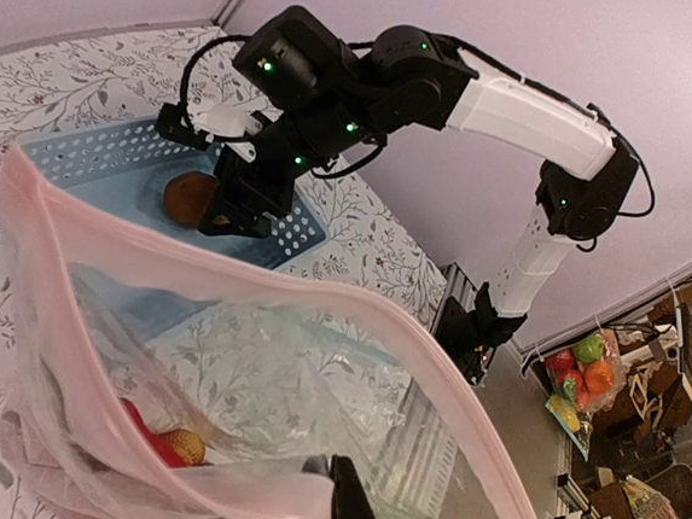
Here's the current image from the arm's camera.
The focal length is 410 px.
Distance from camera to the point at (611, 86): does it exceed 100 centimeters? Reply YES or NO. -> NO
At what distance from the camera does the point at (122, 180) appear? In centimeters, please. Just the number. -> 40.7
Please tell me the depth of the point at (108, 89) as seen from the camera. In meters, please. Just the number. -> 0.455
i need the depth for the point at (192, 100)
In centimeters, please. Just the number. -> 33.0
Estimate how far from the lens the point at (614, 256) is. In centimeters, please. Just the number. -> 72.1
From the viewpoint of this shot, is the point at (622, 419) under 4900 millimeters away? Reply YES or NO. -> YES
